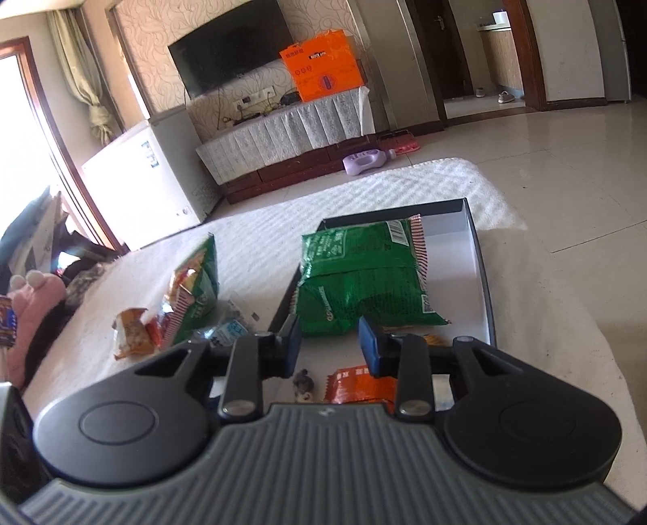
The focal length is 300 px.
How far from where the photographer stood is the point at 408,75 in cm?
185.0

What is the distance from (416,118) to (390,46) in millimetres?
582

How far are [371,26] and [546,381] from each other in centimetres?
226.7

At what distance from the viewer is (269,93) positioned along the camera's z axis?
2.03 meters

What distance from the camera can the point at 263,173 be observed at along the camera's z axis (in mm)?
1988

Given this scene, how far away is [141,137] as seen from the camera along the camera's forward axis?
5.299 feet

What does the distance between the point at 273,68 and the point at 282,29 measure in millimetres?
322

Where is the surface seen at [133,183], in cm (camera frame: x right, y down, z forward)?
(-143.2, -47.2, 182.1)

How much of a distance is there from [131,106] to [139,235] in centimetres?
120.9

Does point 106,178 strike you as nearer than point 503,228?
No

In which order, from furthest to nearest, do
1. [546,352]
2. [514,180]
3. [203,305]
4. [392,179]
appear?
[514,180]
[392,179]
[203,305]
[546,352]

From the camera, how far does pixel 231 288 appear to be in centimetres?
38.5

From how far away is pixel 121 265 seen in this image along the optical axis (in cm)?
64.0

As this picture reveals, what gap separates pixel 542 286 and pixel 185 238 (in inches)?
24.95

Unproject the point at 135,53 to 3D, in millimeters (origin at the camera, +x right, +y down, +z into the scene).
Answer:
(-1690, -1697, 1784)

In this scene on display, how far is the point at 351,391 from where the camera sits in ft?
0.60

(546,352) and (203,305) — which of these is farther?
(203,305)

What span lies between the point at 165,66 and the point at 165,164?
3.352ft

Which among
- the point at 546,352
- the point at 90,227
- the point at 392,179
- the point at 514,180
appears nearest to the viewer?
the point at 546,352

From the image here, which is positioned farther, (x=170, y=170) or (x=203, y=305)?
(x=170, y=170)

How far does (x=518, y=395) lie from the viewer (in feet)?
0.18

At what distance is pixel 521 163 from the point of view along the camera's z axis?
51.14 inches

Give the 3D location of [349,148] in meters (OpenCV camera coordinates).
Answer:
(0.130, -0.636, 1.840)
